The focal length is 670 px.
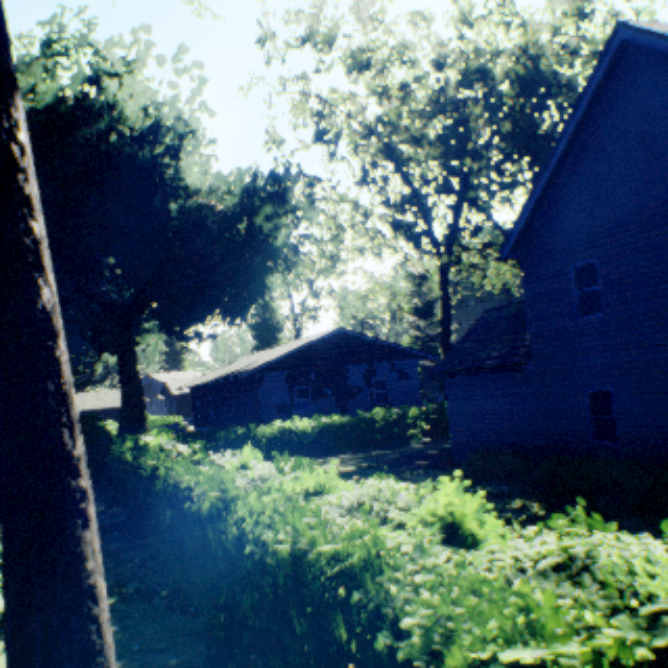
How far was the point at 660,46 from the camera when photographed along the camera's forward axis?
53.7 ft

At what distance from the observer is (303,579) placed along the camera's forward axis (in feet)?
17.6

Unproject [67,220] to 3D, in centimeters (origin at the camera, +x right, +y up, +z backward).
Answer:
(-1462, 611, -3555)

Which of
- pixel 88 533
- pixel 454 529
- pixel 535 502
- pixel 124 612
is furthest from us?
pixel 535 502

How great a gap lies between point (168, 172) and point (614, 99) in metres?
27.4

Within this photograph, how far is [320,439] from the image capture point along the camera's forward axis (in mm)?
33033

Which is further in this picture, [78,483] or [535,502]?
[535,502]

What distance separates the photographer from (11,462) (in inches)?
164

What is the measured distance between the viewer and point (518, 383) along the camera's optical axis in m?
22.2

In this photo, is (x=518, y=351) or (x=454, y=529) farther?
(x=518, y=351)

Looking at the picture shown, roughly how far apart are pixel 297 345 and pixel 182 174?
41.0ft

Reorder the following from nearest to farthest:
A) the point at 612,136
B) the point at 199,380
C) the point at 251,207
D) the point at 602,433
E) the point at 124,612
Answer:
the point at 124,612, the point at 612,136, the point at 602,433, the point at 251,207, the point at 199,380

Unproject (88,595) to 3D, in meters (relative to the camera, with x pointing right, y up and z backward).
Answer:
(-1.64, -1.75, -4.19)

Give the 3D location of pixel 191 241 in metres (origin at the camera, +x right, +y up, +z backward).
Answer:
(-9.11, 5.68, -41.50)

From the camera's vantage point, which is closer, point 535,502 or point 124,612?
point 124,612

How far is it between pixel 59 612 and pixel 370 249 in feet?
136

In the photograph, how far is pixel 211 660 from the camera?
27.1 feet

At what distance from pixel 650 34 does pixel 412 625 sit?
661 inches

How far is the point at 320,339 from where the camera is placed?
38.7 m

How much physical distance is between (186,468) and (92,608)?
20.7ft

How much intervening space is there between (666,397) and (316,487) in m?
12.6

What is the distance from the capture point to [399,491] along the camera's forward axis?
6.12 m

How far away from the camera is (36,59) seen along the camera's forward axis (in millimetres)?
35904
